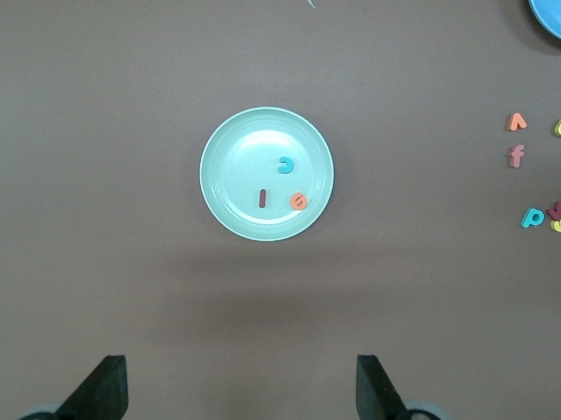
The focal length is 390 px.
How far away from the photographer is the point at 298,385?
64.5 centimetres

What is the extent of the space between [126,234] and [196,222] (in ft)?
0.380

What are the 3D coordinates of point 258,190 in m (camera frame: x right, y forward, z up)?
(-0.033, 0.596, 0.030)

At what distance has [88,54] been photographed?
576mm

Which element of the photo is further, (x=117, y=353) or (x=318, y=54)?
(x=117, y=353)

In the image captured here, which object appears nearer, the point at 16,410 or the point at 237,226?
the point at 237,226

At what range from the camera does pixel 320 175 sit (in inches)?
23.01

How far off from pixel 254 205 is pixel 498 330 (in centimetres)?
44.0

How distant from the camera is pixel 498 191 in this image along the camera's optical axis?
0.603m

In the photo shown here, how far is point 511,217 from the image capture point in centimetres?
60.8

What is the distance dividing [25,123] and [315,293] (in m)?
0.527

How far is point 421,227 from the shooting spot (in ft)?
2.001

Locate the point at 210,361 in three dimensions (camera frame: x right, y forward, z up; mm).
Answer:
(-117, 640, -252)

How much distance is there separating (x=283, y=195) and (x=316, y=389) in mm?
331

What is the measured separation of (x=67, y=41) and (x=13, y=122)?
0.496 ft

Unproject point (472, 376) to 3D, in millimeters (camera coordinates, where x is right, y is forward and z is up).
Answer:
(315, 642, -274)

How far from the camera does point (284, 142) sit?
23.05 inches

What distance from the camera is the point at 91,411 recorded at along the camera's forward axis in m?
0.117

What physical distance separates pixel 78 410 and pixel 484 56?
0.650 m

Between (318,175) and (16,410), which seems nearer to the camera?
(318,175)

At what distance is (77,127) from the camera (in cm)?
59.0
